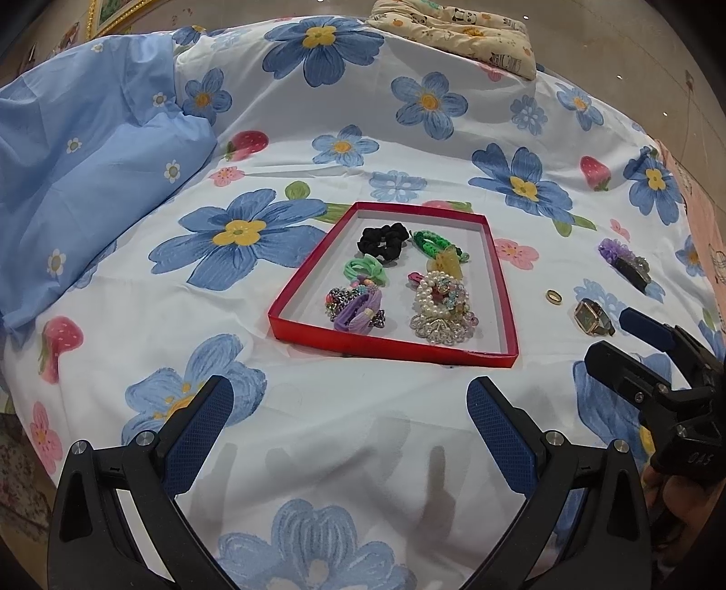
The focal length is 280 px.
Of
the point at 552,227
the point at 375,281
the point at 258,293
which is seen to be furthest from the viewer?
the point at 552,227

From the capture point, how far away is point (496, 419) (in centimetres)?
8.0

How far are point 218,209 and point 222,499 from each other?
0.46 m

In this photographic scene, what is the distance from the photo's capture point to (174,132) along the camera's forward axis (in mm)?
464

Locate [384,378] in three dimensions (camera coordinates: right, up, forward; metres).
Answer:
(0.021, -0.050, 0.169)

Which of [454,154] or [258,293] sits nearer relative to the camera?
[258,293]

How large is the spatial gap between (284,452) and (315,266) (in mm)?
227

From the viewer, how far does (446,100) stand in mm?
494

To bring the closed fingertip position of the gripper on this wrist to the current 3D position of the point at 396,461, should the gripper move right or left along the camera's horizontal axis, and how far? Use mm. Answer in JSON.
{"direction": "right", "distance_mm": 23}

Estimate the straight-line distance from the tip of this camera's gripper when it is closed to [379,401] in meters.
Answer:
0.03

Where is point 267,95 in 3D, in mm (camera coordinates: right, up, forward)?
(-193, 477, 510)

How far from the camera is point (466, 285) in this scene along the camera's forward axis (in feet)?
0.99

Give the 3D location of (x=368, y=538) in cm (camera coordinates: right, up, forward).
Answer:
(0.9, -12.3, 10.5)

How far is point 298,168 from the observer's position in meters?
0.53

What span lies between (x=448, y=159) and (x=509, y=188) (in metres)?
0.15

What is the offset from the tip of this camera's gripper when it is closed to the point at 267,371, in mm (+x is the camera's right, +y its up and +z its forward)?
(-50, -10, 32)

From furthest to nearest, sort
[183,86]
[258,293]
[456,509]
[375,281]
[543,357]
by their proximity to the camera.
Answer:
[183,86] > [375,281] > [258,293] > [543,357] > [456,509]

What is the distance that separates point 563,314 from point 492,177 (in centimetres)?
41.3

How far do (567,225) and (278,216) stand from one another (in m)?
0.54

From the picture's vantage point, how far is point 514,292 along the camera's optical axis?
287mm

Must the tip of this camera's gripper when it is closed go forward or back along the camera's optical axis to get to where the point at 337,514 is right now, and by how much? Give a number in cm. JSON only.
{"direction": "back", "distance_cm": 1.8}

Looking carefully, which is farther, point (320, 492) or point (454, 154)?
point (454, 154)

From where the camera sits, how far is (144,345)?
0.708ft

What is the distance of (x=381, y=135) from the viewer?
55.2 centimetres

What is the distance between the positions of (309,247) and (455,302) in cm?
20.1

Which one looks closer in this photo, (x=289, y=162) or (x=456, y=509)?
(x=456, y=509)

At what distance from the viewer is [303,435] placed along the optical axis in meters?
0.13
